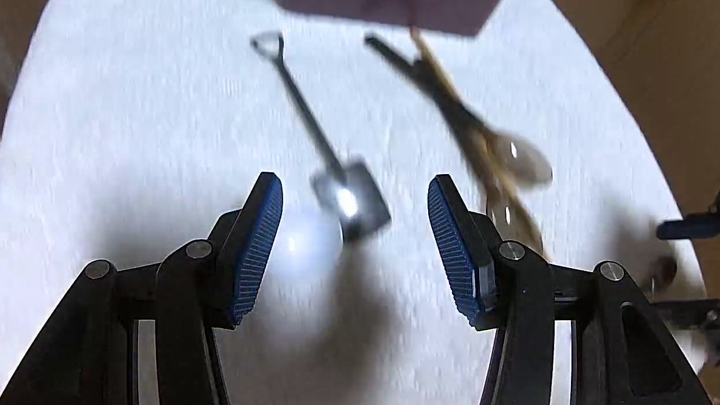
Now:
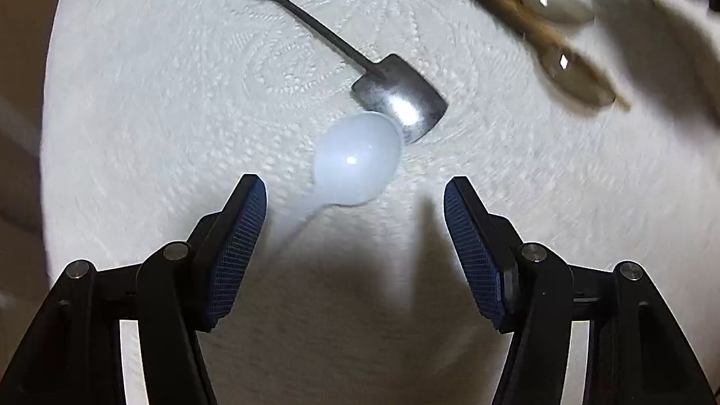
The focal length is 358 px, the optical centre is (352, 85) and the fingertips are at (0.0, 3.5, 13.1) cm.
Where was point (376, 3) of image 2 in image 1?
[362, 100]
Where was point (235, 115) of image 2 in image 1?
[202, 158]
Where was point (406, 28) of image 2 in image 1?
[380, 135]
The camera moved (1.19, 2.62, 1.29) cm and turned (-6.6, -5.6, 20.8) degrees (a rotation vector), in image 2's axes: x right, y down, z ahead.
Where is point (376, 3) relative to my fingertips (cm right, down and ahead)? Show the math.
Match in image 1: (362, 100)
Lens distortion: small
Corrected for the turn = (362, 100) rotated by (6.6, 5.6, -20.8) degrees = (394, 49)
Shift in y = 49 − 3 = 46 px
Pixels from centre = 49 − 85 = -36 px
Depth = (focal length × move down − pixels from centre × move ahead) ÷ shift = (358 × 2.62 − (-36) × 1.29) ÷ 46 = (937.96 − (-46.44)) ÷ 46 = 984.4 ÷ 46 = 21.4 cm
Right of the camera = (x − centre x) × depth ÷ focal length = (376 − 352) × 21.4 ÷ 358 = 1.4 cm
Down from the camera = (y − centre y) × depth ÷ focal length = (3 − 85) × 21.4 ÷ 358 = -4.9 cm
From the fingertips = (right, down, depth) − fingertips = (1.4, -4.9, 21.4) − (0.0, 3.5, 13.1) = (1.4, -8.4, 8.3) cm
If I closed now, would that point be between the fingertips? no
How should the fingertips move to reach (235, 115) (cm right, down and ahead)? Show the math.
Match in image 1: (202, 158)
Lens distortion: too large to triangulate
Depth by eye ≈ 17.0 cm
Right of the camera ≈ -5.8 cm
Down from the camera ≈ 1.4 cm
From the fingertips = (right, down, depth) − fingertips = (-5.8, 1.4, 17.0) − (0.0, 3.5, 13.1) = (-5.8, -2.1, 3.9) cm
If I closed now, would that point be between the fingertips? no
